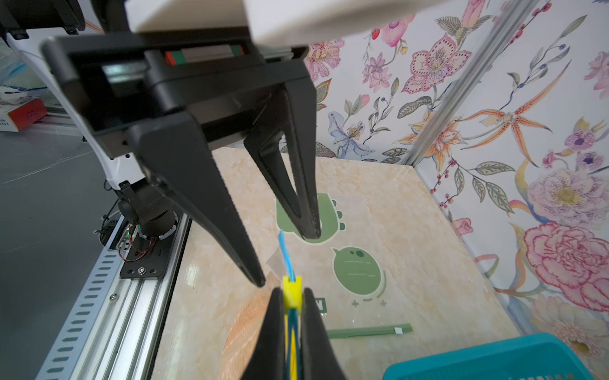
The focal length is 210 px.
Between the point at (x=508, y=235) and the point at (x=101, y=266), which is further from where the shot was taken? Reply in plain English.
It would be the point at (x=508, y=235).

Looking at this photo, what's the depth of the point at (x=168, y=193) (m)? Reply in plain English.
It's about 0.079 m away.

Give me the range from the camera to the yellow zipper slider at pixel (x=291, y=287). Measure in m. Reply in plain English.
About 0.087 m.

